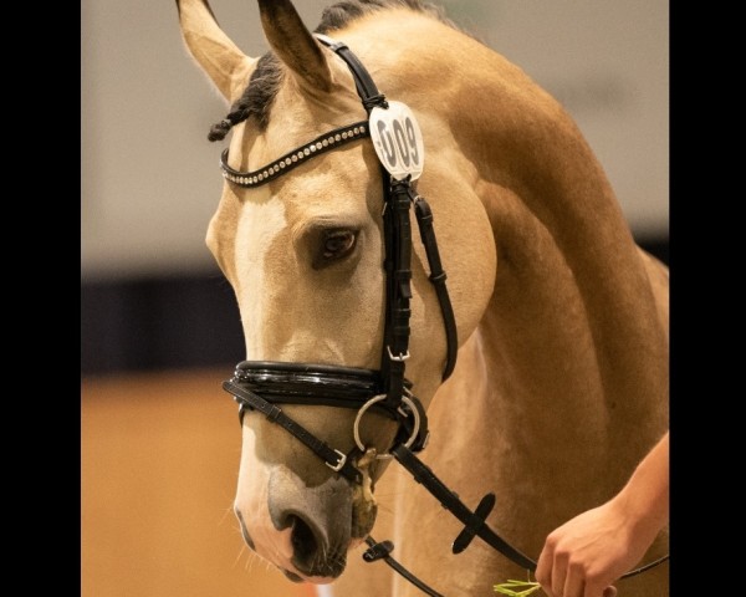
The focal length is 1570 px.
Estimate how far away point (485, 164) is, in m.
1.872
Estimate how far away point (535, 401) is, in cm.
197.9
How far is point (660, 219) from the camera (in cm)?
213.0
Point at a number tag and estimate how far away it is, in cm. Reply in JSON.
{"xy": [398, 141], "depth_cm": 175.9}
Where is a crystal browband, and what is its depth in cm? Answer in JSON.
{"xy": [295, 156], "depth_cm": 174.3}
